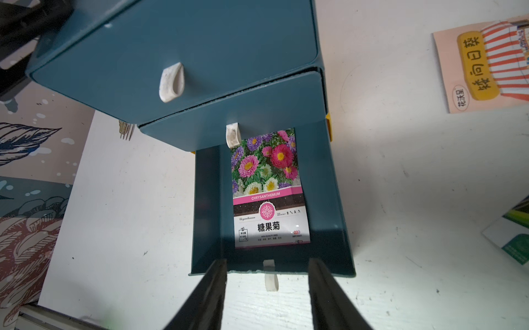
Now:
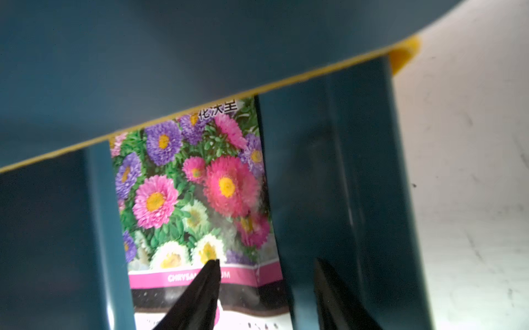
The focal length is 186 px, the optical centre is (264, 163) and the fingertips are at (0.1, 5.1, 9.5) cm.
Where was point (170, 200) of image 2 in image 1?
[255, 164]
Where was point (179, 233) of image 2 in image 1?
[258, 178]
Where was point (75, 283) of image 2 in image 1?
[209, 205]
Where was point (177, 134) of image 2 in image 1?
[260, 138]
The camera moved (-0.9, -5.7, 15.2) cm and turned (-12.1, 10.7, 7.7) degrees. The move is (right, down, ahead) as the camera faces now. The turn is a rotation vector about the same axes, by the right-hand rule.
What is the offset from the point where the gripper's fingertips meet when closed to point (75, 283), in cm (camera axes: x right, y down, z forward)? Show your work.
In image 1: (209, 205)
Lens distortion: small
Corrected for the turn = (209, 205) rotated by (12.1, -10.7, -7.7) degrees = (175, 176)
Parallax in y = 176 − 283 = -107 px
Pixels from centre = 176 − 163 = 13 px
Depth = (focal length × move down − pixels from centre × move ahead) ÷ parallax = (186 × (-5.7) − 13 × 15.2) ÷ (-107) = (-1060.2 − 197.6) ÷ (-107) = -1257.8 ÷ (-107) = 11.8 cm
Right of the camera ≈ -12.1 cm
Down from the camera ≈ 7.1 cm
Offset = (right, down, depth) − fingertips = (-12.1, 7.1, 11.8) − (0.1, 5.1, 9.5) = (-12.2, 2.0, 2.3) cm
Would the fingertips close on that exact spot? no
